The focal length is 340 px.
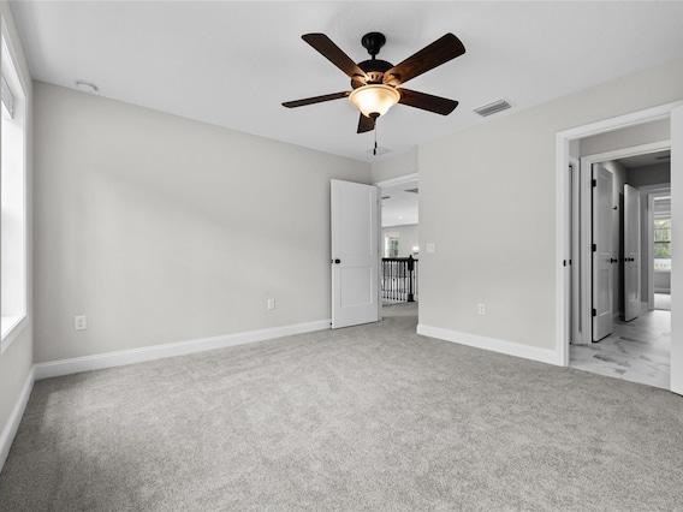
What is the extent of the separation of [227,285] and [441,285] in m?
2.48

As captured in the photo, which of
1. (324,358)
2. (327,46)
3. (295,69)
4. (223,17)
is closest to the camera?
(327,46)

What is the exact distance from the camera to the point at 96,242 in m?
3.12

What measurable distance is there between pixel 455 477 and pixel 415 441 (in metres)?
0.31

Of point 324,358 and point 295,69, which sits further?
point 324,358

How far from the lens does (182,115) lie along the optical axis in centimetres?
355

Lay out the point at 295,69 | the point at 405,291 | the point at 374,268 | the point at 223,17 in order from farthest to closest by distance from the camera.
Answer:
the point at 405,291 → the point at 374,268 → the point at 295,69 → the point at 223,17

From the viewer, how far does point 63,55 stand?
2.53 meters

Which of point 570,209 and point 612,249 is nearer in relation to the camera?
point 570,209

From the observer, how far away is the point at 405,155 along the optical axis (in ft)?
15.5

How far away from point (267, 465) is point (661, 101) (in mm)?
3588

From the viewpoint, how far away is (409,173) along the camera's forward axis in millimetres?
4685

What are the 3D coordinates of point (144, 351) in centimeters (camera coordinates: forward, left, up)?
(331, 185, -90)

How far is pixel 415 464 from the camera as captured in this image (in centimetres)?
161

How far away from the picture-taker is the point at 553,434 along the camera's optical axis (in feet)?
6.03

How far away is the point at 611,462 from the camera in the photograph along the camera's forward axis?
158cm

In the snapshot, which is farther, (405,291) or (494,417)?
(405,291)

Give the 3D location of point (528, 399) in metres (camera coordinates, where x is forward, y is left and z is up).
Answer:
(2.30, -1.29, -0.99)

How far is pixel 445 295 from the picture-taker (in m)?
4.03

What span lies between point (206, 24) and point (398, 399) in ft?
8.95

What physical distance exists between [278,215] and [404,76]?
8.41 feet

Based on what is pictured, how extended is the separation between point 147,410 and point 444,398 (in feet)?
6.47

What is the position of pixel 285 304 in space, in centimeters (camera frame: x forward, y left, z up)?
(429, 69, -61)
